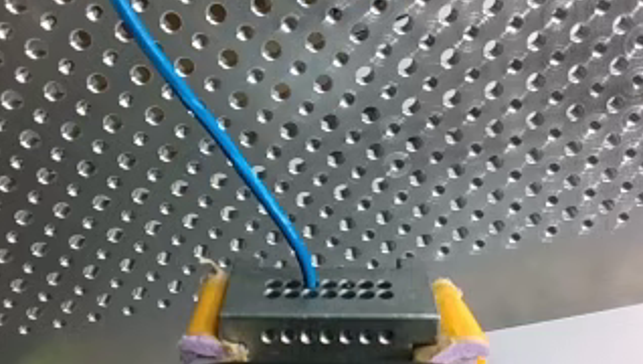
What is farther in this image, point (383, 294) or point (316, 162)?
point (316, 162)

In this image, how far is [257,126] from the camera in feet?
0.96

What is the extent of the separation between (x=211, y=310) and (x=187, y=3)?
18.1 centimetres

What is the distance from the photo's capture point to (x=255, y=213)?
1.038 ft

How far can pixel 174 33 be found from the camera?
269mm

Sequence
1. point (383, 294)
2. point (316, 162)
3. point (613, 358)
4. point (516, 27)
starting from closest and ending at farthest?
point (383, 294), point (516, 27), point (316, 162), point (613, 358)

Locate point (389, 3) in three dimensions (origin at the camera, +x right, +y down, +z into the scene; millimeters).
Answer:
(30, -78, 270)

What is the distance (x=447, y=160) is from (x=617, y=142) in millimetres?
88

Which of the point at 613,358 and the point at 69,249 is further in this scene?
the point at 613,358

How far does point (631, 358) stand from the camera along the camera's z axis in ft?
1.29

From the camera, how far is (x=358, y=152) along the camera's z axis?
0.30 m

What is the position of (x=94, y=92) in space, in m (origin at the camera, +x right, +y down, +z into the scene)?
(-0.103, -0.041, 0.279)

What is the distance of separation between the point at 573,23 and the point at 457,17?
5.4 centimetres

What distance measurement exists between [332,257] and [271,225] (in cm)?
4.0

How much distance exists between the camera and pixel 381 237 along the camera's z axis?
33.0cm

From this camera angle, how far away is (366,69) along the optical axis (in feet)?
0.94

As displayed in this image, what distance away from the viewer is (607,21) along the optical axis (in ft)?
0.92
